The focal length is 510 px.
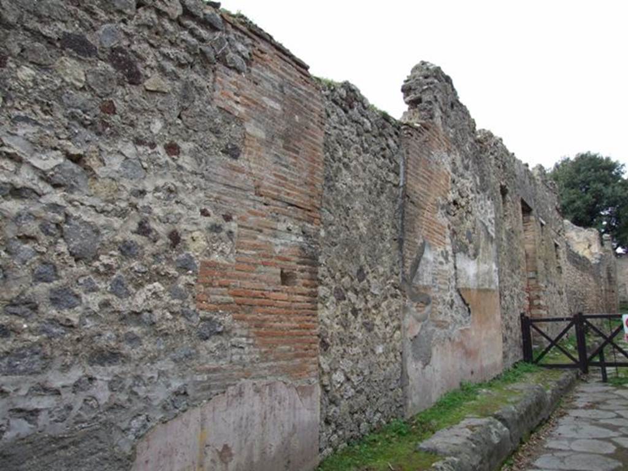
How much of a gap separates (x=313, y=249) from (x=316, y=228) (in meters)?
0.17

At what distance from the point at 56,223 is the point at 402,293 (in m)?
3.23

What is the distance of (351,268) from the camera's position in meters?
4.07

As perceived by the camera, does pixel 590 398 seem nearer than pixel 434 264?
No

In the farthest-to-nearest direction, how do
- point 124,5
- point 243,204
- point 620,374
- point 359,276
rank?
1. point 620,374
2. point 359,276
3. point 243,204
4. point 124,5

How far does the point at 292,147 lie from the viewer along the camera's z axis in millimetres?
3541

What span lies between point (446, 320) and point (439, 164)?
5.76ft

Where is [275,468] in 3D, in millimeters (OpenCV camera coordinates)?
(-232, 1407, 3084)

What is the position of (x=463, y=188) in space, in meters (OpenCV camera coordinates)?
(1.91, -0.60, 6.54)

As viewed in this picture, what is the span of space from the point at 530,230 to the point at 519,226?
92 centimetres

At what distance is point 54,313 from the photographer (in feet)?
7.09

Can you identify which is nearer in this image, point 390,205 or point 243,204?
point 243,204

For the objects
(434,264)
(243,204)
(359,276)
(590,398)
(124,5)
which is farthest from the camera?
(590,398)

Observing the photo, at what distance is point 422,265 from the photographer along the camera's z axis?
514 centimetres

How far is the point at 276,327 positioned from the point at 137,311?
98cm

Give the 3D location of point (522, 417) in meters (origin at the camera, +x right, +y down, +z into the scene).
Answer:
(2.01, 1.75, 4.91)

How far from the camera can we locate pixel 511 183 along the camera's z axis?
357 inches

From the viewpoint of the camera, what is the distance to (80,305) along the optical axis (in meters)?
2.24

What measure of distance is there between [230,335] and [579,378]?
719 cm

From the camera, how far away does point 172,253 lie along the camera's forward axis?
2668 millimetres

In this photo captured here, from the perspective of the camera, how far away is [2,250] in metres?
2.03

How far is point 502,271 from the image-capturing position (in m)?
7.94

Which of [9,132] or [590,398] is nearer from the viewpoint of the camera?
[9,132]
